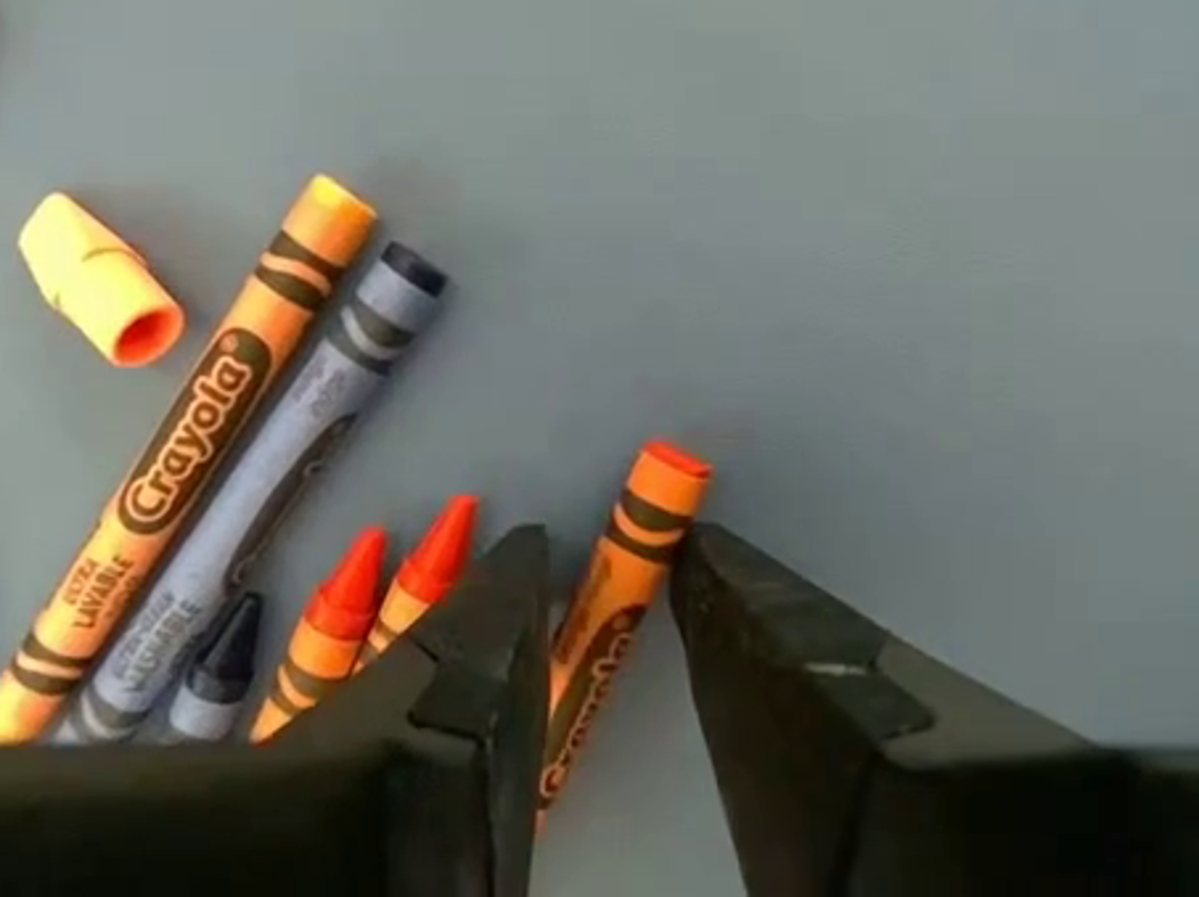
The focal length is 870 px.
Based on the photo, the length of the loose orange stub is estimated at 2.2 cm.
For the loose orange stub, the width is 1.1 cm.
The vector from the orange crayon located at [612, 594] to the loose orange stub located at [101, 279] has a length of 7.0 cm.
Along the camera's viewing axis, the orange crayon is 10.2 cm out.
